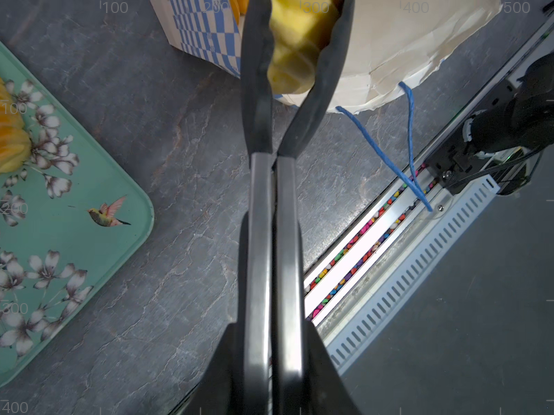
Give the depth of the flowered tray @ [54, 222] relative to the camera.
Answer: About 11.9 inches
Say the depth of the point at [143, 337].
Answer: About 12.4 inches
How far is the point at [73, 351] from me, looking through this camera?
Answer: About 11.9 inches
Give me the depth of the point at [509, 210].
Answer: About 15.7 inches
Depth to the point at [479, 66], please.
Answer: About 16.0 inches
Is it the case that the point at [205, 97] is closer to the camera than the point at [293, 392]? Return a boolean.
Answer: False
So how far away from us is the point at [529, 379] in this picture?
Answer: About 15.2 inches
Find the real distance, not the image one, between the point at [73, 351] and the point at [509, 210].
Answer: About 26.8 inches
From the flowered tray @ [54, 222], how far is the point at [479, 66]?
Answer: About 27.2 inches
